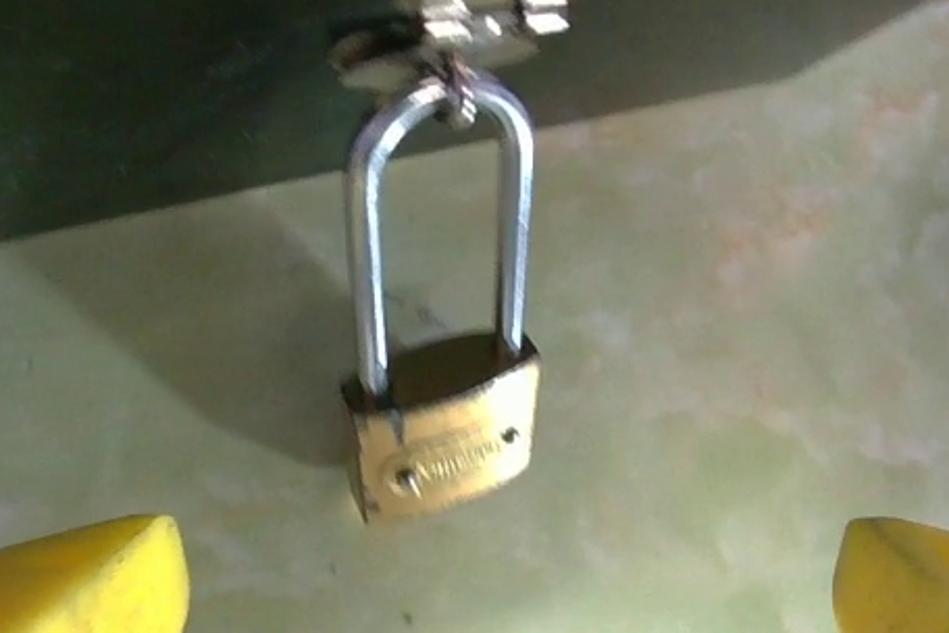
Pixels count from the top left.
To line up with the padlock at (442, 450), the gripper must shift left.
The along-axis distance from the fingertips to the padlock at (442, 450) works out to 23 millimeters.
